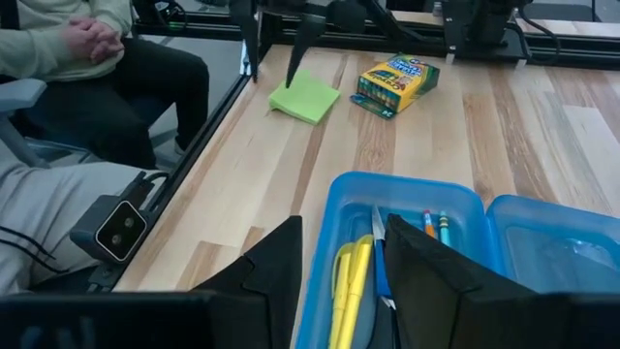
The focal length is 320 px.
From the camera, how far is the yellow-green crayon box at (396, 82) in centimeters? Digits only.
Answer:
42.1
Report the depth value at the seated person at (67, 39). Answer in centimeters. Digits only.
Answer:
85.5
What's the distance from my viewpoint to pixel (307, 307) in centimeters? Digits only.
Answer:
23.6
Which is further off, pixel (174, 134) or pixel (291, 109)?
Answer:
pixel (174, 134)
